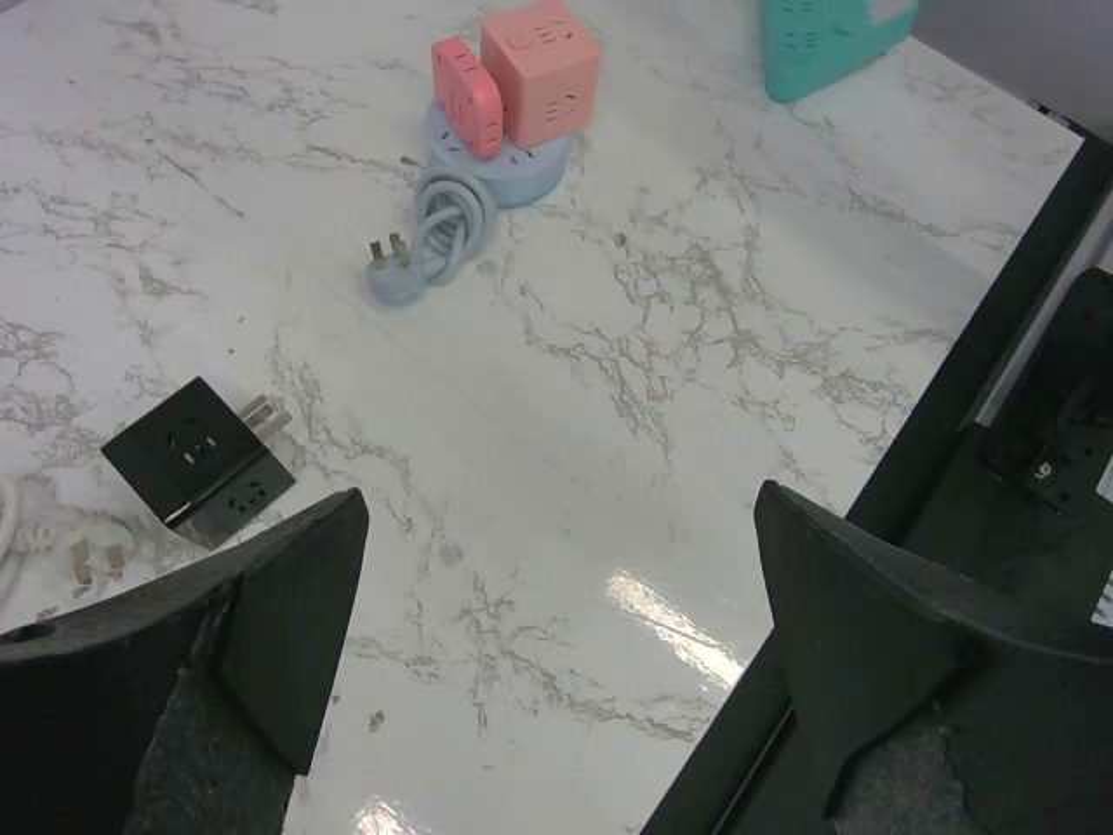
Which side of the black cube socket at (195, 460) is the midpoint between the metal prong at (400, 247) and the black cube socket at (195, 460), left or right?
right
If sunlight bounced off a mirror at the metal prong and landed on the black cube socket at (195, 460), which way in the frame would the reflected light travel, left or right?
left
